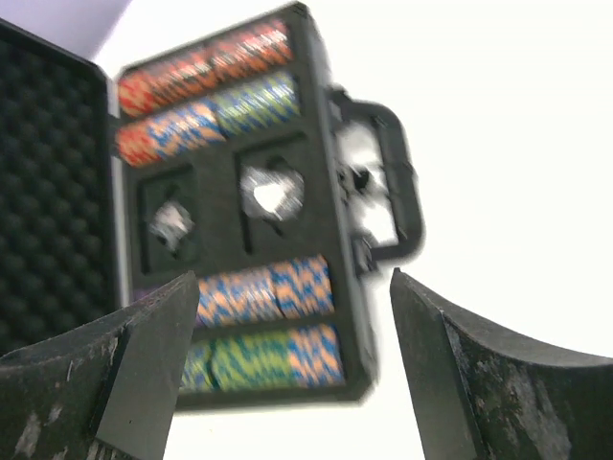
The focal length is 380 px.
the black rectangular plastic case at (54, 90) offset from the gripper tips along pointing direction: 23.9 centimeters
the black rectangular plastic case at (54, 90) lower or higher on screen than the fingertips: higher
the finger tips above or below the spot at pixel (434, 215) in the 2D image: below
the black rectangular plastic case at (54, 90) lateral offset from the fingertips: left by 22.6 centimeters
